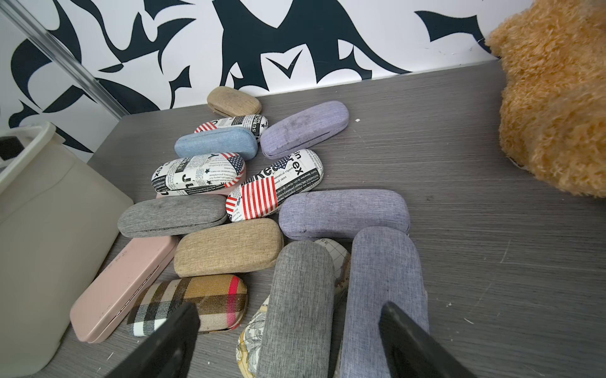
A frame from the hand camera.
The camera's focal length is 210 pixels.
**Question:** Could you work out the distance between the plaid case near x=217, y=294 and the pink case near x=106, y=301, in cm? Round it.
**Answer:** 18 centimetres.

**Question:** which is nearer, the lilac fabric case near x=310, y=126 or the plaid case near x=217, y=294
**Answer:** The plaid case.

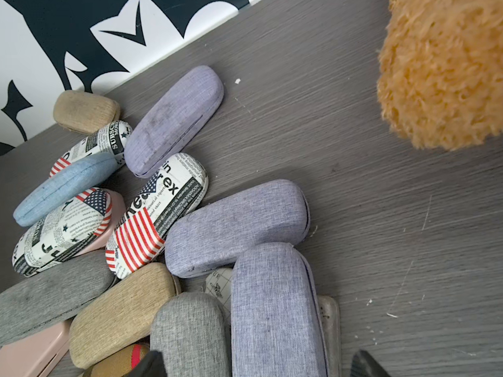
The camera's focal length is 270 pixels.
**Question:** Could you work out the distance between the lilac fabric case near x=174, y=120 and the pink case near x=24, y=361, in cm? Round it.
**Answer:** 34 centimetres.

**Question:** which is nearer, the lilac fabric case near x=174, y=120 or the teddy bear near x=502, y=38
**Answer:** The teddy bear.

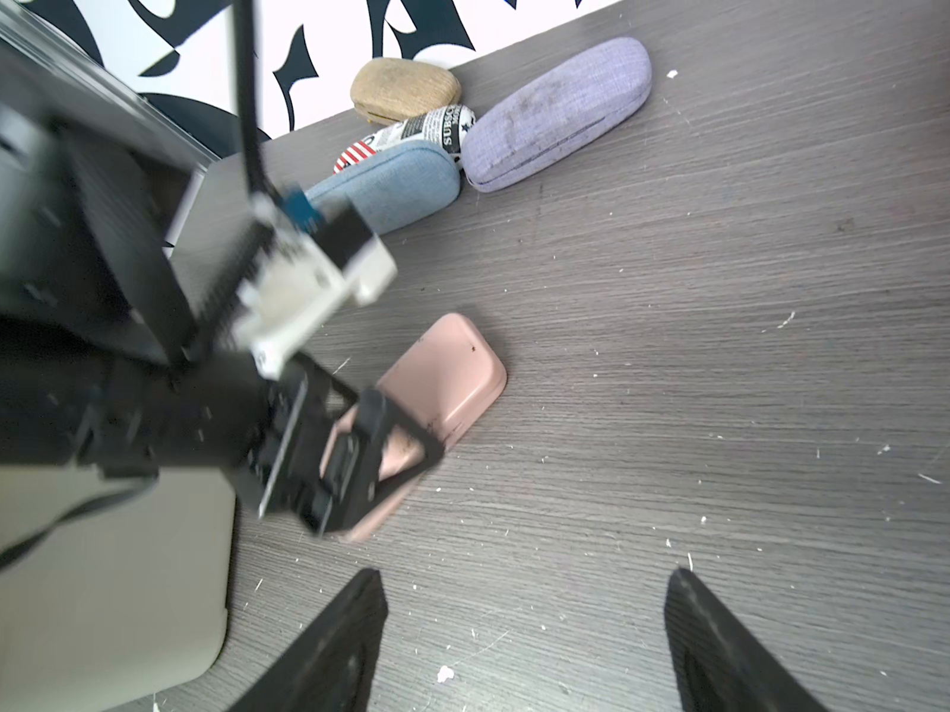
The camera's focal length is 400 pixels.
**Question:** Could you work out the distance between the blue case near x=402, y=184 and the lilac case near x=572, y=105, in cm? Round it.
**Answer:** 15 centimetres.

